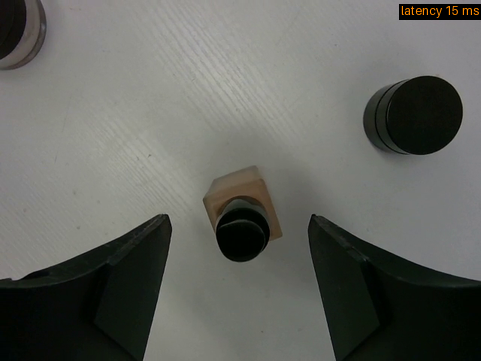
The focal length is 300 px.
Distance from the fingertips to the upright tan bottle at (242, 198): 0.8 in.
